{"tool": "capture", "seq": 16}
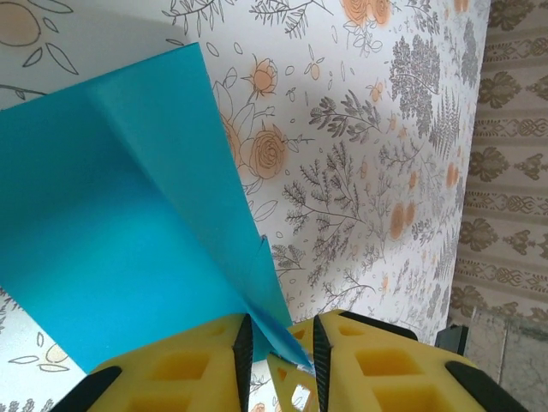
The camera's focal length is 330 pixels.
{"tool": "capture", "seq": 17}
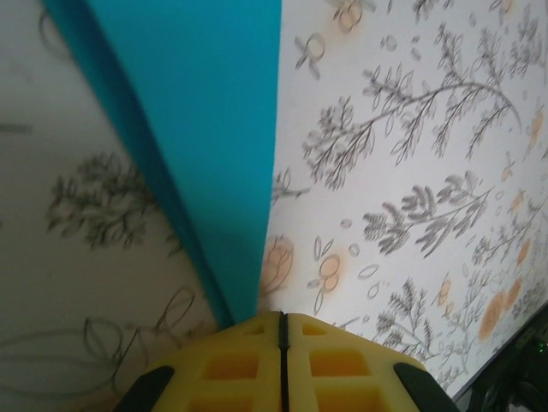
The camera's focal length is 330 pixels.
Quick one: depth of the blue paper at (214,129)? Around 2.7 inches.
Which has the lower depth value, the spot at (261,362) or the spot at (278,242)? It looks like the spot at (261,362) is nearer.
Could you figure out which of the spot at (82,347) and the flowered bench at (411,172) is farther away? The flowered bench at (411,172) is the farther one.
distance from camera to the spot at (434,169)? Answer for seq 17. 5.3 inches.
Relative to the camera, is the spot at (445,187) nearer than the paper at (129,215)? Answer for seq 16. no
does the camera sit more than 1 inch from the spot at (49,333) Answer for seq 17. yes
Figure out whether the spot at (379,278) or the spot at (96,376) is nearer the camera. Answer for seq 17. The spot at (96,376) is nearer.
